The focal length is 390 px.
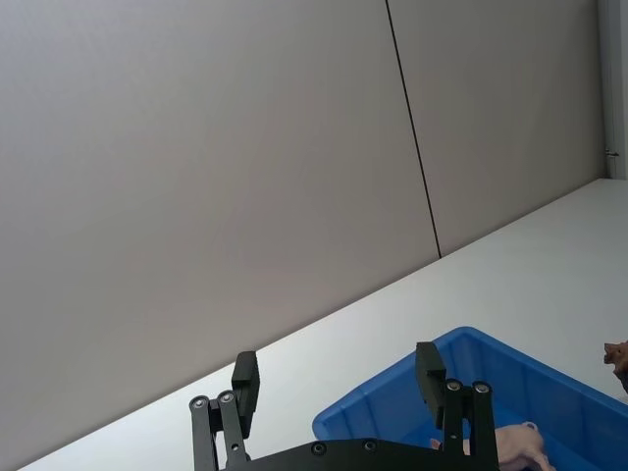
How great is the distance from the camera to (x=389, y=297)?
60.0 cm

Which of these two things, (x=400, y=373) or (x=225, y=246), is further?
(x=225, y=246)

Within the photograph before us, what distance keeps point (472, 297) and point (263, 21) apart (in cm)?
46.5

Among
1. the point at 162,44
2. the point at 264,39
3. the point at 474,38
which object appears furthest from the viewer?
the point at 474,38

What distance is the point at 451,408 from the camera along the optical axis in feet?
0.498

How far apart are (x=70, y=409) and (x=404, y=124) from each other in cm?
60.8

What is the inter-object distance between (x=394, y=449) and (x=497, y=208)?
66.4cm

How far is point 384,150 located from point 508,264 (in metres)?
0.261

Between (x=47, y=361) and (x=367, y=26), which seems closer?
(x=47, y=361)

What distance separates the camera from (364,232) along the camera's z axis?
0.610 m

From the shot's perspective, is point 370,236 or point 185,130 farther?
point 370,236

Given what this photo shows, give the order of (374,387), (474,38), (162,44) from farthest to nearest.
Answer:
(474,38) → (162,44) → (374,387)

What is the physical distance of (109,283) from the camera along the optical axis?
477 mm

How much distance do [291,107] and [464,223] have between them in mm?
370

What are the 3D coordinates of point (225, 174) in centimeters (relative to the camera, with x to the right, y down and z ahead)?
(-12.0, -7.3, 51.1)

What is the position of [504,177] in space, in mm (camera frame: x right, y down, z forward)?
(342, -95, 696)

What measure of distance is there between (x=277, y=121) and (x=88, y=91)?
22.5 cm

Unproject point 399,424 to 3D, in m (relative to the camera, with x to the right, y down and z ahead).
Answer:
(0.076, 0.177, 0.350)

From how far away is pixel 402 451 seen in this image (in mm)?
129

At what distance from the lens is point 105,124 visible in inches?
17.63

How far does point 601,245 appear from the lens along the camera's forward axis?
0.568 m

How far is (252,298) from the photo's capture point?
0.556 metres

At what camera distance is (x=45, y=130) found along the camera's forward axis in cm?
42.6
